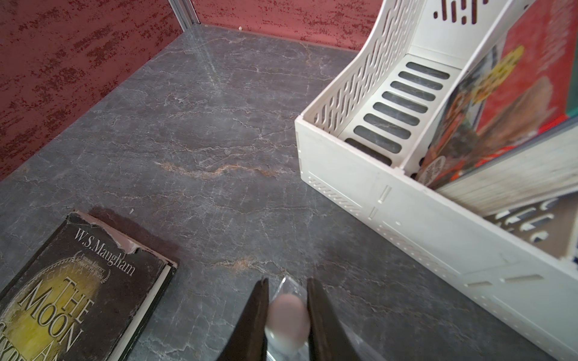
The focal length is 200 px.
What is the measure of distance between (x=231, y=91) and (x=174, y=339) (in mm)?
305

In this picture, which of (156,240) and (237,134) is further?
(237,134)

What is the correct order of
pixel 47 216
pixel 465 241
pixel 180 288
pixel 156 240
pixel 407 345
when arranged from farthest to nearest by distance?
pixel 47 216, pixel 156 240, pixel 180 288, pixel 407 345, pixel 465 241

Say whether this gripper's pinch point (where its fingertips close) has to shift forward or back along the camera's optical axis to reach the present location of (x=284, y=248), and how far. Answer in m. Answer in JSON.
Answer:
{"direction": "forward", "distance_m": 0.105}

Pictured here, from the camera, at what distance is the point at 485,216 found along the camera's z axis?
5.87 inches

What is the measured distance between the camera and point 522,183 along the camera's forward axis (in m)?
0.118

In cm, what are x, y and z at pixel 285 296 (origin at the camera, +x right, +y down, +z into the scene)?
(0.0, 4.4, 8.0)

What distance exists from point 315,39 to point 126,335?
0.476 meters

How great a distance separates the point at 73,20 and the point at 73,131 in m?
0.183

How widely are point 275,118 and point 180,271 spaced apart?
207 mm

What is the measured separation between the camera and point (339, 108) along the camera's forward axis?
0.213 meters

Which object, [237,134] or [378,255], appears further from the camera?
[237,134]

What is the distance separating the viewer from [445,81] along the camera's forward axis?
0.272m

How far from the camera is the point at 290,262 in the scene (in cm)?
19.3

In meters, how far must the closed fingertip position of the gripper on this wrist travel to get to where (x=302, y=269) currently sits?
0.100

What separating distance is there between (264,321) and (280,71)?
1.115ft

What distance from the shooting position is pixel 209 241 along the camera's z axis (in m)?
0.213

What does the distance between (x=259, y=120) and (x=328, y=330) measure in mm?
260

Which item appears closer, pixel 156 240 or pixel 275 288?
pixel 275 288

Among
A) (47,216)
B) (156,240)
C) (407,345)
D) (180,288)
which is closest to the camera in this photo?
(407,345)

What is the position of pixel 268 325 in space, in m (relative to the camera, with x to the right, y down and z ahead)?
(-0.006, 0.050, 0.073)

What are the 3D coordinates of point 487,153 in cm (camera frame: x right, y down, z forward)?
(12.1, -1.3, 12.1)

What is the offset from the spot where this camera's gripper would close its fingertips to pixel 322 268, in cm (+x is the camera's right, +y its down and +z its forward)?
(3.4, 2.9, 9.2)

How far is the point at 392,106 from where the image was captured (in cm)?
26.4

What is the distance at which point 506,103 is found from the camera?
0.130 meters

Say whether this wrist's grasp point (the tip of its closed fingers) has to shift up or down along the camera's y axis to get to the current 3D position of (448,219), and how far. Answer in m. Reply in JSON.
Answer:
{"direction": "up", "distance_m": 0.027}

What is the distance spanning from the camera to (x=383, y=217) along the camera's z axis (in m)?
0.168
